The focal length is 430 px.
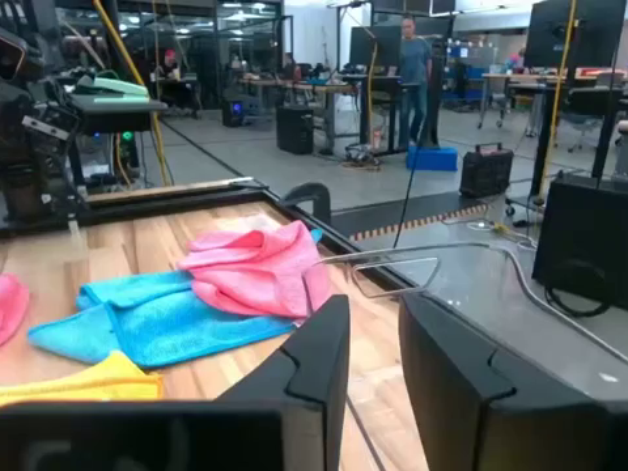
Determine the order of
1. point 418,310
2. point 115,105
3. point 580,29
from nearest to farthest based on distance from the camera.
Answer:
point 418,310, point 115,105, point 580,29

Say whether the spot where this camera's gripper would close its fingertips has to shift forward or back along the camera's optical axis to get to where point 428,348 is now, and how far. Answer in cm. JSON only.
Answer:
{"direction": "back", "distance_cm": 2.4}

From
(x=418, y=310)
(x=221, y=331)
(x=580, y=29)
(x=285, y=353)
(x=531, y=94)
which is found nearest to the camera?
(x=285, y=353)

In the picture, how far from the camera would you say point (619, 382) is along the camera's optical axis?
1.510 m

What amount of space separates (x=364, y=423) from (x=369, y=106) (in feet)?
14.594

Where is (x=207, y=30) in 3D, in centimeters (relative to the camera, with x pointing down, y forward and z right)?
(-251.5, 527.6, -129.6)

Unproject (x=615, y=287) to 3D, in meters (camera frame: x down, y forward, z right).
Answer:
(0.247, 1.919, 1.444)

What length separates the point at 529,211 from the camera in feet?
10.107

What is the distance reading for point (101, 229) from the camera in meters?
0.673

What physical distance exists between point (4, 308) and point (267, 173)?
3927 mm

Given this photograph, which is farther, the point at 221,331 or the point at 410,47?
the point at 410,47

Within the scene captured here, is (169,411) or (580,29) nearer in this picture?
(169,411)

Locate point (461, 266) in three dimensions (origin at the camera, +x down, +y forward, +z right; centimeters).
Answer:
(18.3, 247.9, 88.4)

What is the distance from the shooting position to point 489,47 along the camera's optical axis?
4748 millimetres

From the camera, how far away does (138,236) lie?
2.132ft

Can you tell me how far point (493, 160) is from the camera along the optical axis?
3.532 metres

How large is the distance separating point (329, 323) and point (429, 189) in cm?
396.3

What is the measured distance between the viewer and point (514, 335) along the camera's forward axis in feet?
5.982

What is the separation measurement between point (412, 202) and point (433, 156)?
109.8cm

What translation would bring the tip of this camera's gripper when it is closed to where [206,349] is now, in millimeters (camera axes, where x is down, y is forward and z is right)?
(82, 272, -112)

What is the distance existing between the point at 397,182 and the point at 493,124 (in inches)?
79.59

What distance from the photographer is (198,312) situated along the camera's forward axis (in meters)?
0.423

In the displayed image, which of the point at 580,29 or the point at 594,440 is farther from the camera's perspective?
the point at 580,29

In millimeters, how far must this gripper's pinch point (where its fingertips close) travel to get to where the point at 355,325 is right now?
329

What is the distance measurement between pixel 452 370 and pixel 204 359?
341 mm

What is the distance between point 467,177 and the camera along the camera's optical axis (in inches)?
140.77

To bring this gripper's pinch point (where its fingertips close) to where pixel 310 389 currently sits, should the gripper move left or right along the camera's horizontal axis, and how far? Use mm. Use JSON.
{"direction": "left", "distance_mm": 18}
